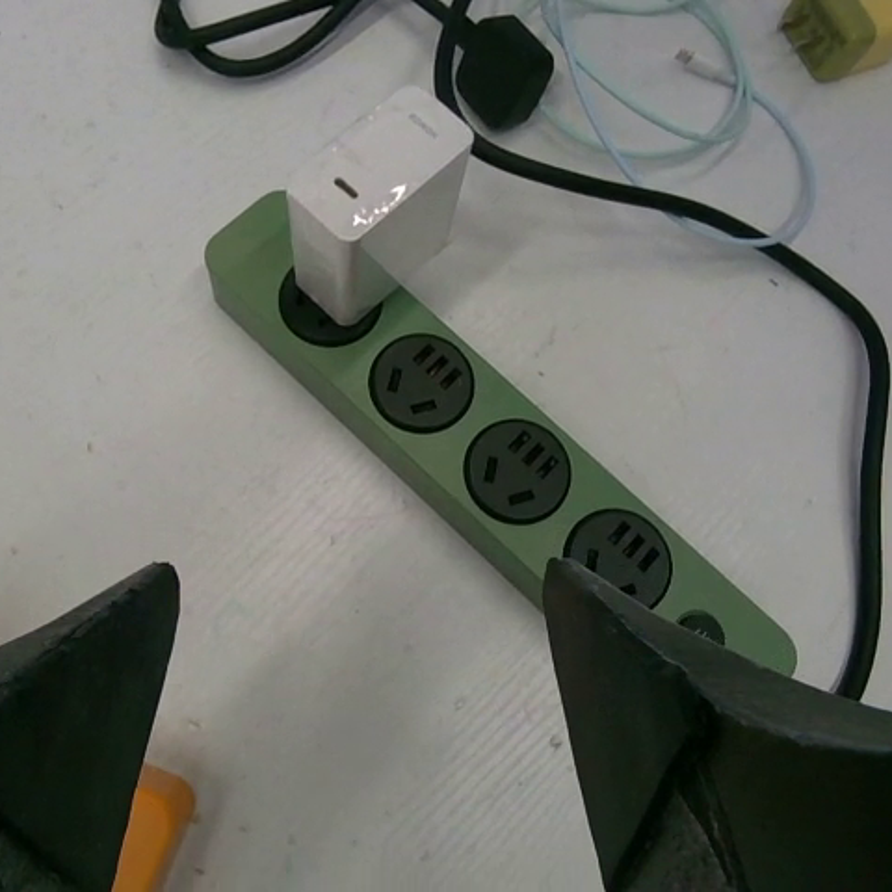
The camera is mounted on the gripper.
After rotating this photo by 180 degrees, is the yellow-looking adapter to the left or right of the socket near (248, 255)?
left

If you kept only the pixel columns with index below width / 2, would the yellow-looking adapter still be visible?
no

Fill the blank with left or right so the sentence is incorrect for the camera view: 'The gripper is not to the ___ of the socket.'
right

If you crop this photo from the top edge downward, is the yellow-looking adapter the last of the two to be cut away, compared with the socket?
no

